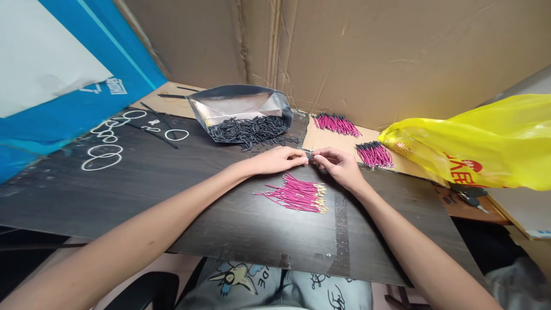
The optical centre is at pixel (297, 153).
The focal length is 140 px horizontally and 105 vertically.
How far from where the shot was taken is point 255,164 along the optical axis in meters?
0.234

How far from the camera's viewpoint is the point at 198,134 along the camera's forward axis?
343 millimetres

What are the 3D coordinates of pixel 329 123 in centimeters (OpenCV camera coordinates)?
(10.5, -13.0, 44.1)

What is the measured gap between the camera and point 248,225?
227 mm

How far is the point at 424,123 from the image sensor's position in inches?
14.14

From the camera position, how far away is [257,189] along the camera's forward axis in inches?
10.70

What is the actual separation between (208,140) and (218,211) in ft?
0.720

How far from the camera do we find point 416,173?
379mm

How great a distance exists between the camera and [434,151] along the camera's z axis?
0.365 m

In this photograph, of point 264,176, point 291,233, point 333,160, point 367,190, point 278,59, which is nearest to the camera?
point 291,233

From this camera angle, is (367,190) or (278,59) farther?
(278,59)

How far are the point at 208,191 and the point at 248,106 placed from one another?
0.289 m

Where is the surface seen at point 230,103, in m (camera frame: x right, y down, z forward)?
(-0.165, -0.164, 0.337)

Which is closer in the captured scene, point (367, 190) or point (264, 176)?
point (367, 190)

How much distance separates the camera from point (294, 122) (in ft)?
1.450

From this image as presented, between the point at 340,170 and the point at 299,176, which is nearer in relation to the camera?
the point at 340,170

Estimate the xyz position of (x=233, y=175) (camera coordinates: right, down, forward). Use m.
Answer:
(-0.102, 0.047, 0.217)

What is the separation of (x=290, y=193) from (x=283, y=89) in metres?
0.411

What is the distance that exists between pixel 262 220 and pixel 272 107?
0.359m

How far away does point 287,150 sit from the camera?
0.274 metres

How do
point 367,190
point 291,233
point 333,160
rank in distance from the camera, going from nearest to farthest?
point 291,233 < point 367,190 < point 333,160

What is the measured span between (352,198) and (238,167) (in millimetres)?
253

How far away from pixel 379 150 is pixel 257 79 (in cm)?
45.8
